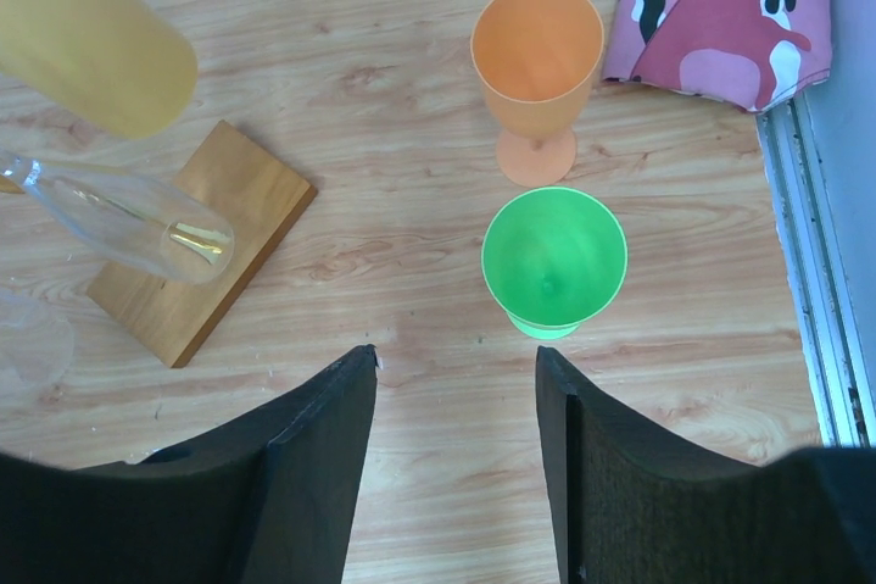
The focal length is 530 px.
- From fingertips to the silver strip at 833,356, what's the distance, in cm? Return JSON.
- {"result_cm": 43.4}
